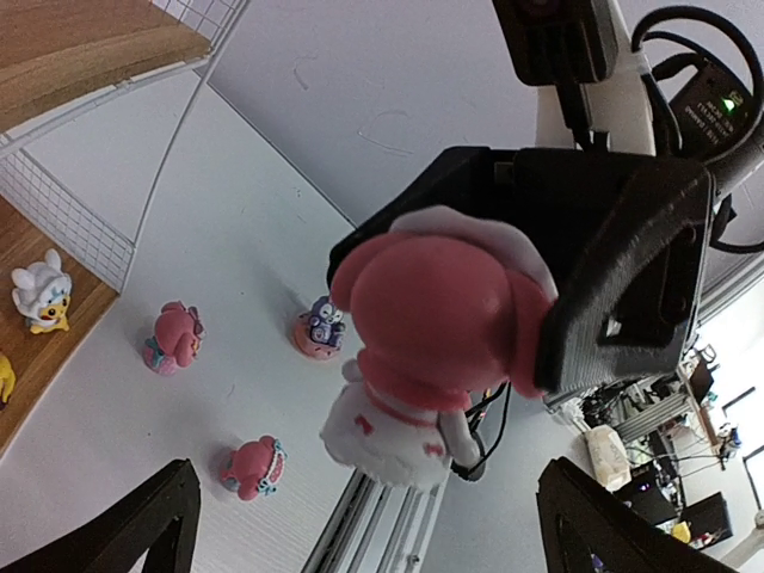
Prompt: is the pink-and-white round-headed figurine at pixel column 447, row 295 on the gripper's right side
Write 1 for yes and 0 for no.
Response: 1

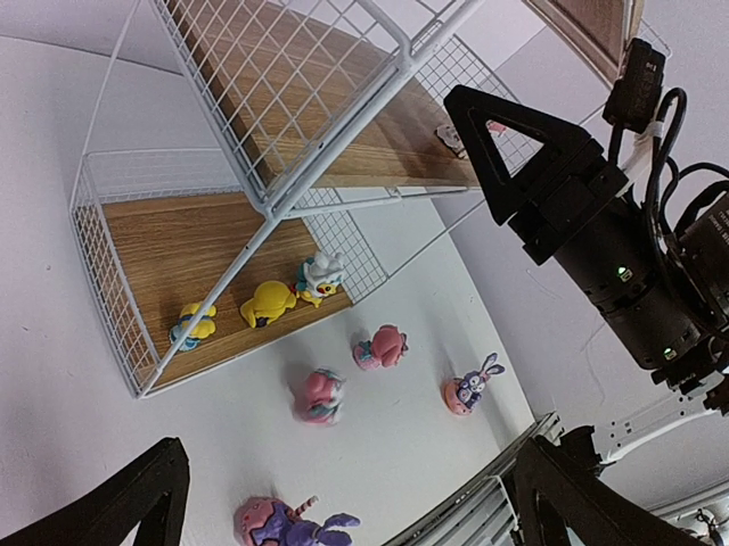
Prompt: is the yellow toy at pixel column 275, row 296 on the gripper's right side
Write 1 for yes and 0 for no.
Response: 0

